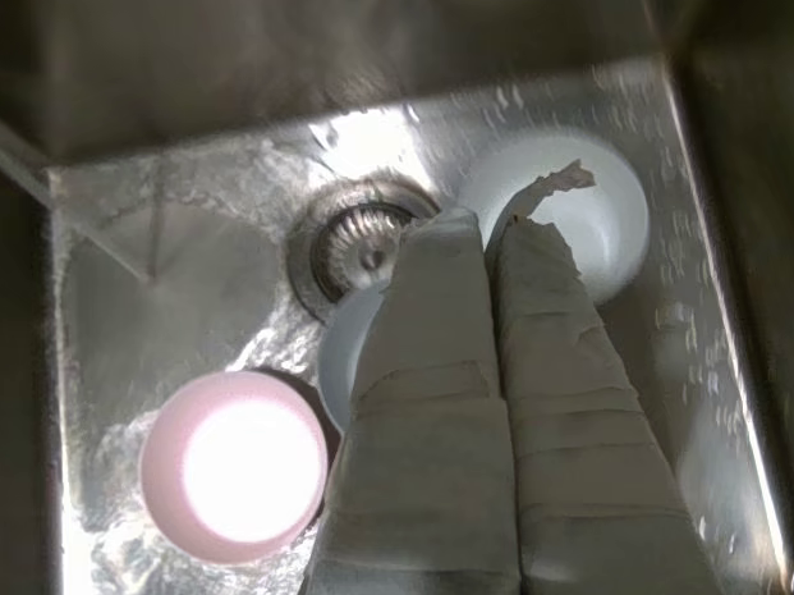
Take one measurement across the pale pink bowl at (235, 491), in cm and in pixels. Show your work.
Physical span ≈ 12.6 cm
Opposite edges: (235, 371), (235, 566)
Span in the image = 566 − 371 = 195 px
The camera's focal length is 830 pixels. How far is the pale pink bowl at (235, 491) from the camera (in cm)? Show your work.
Depth = focal length × physical span / span in the image = 830 × 12.6 / 195 = 53.6 cm
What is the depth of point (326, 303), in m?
0.58
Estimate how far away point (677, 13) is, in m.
0.53
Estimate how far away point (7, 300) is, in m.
0.56
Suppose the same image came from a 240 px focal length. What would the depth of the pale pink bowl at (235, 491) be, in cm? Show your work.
Depth = focal length × physical span / span in the image = 240 × 12.6 / 195 = 15.5 cm
